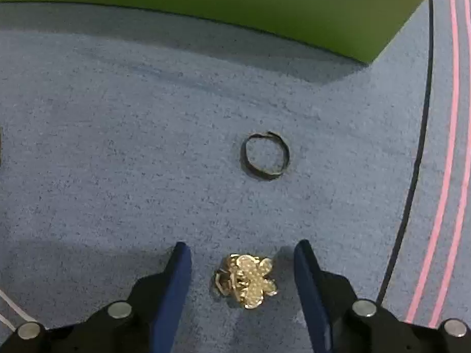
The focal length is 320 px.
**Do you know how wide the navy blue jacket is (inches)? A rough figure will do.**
I can't answer that: there isn't a navy blue jacket in the photo.

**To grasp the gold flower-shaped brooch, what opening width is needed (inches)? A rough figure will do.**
1 inch

